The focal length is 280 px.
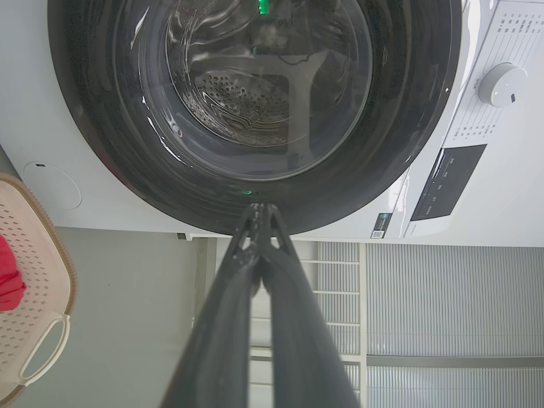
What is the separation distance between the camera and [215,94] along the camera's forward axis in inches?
17.63

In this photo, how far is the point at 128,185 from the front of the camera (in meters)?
0.443

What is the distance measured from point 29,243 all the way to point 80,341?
0.395m

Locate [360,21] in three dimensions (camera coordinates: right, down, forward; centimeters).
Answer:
(10.9, -22.4, 33.2)

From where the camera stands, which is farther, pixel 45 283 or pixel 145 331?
pixel 145 331

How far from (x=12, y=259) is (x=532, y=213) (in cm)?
100.5

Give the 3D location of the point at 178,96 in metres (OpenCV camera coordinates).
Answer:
(-0.146, -0.169, 0.428)

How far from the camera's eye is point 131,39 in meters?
0.345

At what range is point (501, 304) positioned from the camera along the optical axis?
1338mm

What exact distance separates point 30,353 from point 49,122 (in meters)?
0.376

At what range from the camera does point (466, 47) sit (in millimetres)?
357

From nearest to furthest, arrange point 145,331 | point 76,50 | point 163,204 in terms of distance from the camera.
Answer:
point 76,50
point 163,204
point 145,331

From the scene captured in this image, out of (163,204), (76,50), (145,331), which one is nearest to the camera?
(76,50)

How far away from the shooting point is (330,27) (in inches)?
14.22

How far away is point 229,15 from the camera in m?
0.377

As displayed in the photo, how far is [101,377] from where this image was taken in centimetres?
80.5

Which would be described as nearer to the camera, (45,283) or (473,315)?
(45,283)

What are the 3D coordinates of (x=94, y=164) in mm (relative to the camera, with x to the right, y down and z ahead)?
(-314, -70, 485)

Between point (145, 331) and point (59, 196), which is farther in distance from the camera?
point (145, 331)

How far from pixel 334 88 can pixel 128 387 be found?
1123mm

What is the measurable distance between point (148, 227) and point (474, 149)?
24.47 inches

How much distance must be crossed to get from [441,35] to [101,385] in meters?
1.119

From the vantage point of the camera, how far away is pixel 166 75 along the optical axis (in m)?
0.402
